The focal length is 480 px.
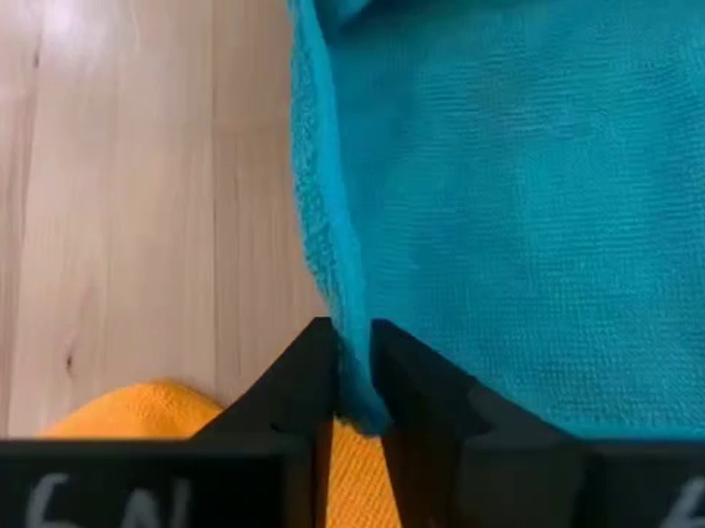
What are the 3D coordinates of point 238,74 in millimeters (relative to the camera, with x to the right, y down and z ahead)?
(-45, -75, 186)

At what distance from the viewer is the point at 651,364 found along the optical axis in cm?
12.8

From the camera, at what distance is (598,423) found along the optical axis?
128 millimetres

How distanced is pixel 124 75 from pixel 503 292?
180mm

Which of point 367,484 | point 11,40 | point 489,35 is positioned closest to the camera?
point 367,484

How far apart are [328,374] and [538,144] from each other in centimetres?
10.6

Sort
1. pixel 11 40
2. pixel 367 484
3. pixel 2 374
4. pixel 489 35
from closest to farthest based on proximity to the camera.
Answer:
pixel 367 484
pixel 489 35
pixel 2 374
pixel 11 40

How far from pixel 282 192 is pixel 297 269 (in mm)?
29

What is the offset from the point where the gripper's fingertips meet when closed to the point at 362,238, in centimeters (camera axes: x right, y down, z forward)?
(0.1, -2.7, 4.3)

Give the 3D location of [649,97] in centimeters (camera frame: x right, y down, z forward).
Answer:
(8.4, -4.8, 14.3)

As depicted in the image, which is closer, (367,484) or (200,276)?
(367,484)

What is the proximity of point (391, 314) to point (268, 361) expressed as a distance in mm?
45

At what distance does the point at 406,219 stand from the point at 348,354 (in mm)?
67

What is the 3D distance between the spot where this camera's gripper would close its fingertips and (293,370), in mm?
34

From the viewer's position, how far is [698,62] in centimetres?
14.1

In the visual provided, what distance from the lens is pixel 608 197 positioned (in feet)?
0.457

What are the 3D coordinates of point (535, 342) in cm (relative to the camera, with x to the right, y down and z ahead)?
(5.0, 2.2, 13.6)

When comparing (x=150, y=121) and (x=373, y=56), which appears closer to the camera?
(x=373, y=56)

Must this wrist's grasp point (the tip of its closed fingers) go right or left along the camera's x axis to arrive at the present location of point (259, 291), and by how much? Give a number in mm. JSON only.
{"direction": "left", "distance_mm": 34}

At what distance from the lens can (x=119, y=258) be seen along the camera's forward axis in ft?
0.595

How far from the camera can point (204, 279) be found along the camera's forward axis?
17.0 cm

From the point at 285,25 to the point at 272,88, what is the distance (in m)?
0.028

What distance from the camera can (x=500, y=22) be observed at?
15.6 centimetres

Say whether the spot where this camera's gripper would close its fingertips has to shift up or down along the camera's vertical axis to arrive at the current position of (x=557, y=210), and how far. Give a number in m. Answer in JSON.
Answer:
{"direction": "up", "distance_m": 0.034}

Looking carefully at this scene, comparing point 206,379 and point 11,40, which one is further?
point 11,40

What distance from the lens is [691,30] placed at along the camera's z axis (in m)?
0.143

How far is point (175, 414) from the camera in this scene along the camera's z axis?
152 mm
